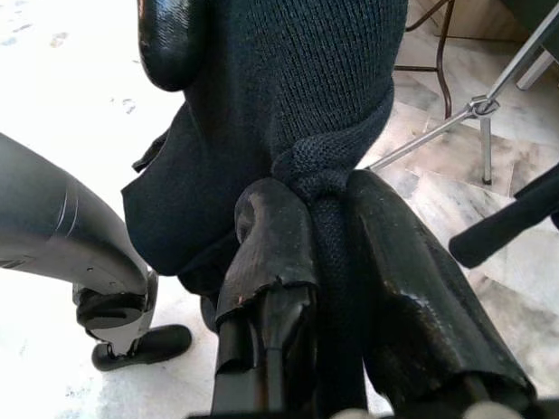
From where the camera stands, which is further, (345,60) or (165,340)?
(165,340)

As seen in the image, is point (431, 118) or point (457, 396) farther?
point (431, 118)

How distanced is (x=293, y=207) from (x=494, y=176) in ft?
4.277

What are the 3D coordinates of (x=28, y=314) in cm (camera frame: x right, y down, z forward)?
(-52.0, 21.7, 76.2)

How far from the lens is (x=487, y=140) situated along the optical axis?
100.2cm

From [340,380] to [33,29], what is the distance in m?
1.572

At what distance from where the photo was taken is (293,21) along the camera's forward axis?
0.253 ft

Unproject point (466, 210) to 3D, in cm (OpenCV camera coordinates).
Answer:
(55.3, 0.2, 107.4)

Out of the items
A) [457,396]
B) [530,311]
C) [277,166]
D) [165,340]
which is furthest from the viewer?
[530,311]

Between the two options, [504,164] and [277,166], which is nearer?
[277,166]

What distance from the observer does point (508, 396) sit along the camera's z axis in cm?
6.4

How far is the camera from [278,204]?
0.075m

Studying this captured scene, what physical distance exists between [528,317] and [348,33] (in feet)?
3.627

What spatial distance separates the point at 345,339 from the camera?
0.069 meters

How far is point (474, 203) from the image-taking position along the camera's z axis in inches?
43.08

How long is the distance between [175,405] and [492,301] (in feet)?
2.608

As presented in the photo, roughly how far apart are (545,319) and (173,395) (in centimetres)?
92.3

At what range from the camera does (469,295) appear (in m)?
0.062

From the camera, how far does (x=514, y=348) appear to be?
883 mm

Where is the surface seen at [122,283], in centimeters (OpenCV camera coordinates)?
(-17.4, 8.2, 40.8)

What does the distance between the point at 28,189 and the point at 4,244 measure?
0.139 feet

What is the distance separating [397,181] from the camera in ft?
3.577

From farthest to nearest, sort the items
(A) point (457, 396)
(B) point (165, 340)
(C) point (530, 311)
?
(C) point (530, 311) → (B) point (165, 340) → (A) point (457, 396)
